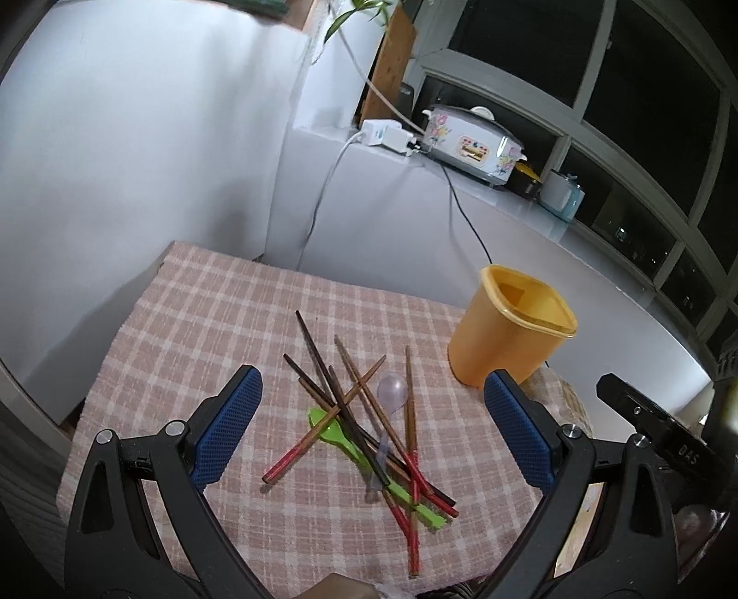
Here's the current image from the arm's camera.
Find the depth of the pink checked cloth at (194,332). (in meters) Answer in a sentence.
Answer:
Seen from the camera, the pink checked cloth at (194,332) lies at a depth of 0.283 m.
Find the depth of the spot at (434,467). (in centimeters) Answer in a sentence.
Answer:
From where the picture was taken, the spot at (434,467) is about 25.2 cm away.
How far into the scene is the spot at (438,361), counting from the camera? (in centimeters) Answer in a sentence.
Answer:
From the lens, the spot at (438,361) is about 38.2 cm away.
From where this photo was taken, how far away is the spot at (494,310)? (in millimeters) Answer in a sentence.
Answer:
Seen from the camera, the spot at (494,310) lies at a depth of 290 mm.
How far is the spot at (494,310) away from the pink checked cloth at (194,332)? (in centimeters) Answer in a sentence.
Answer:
The direct distance between the spot at (494,310) and the pink checked cloth at (194,332) works out to 34.0 cm.
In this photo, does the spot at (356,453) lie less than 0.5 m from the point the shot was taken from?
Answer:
Yes.
